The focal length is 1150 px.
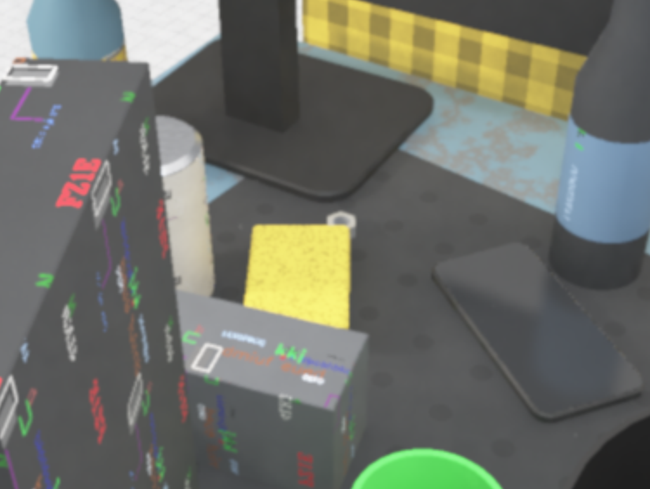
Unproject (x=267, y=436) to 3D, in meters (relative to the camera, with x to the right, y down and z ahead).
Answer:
(-0.031, 0.103, 0.619)

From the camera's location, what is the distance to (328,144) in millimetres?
890

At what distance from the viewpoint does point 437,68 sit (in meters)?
1.133

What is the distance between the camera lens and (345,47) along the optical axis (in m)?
1.182

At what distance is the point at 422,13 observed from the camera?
0.806 meters

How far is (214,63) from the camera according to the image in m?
0.990

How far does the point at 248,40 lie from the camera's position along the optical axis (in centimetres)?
86.7

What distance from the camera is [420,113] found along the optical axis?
0.923 metres

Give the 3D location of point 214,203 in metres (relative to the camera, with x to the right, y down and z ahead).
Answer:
(-0.083, -0.030, 0.850)

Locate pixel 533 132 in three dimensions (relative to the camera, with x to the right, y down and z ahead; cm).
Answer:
(16.1, -8.7, 91.9)

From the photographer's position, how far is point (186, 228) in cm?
70.8

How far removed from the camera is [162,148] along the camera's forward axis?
691 mm
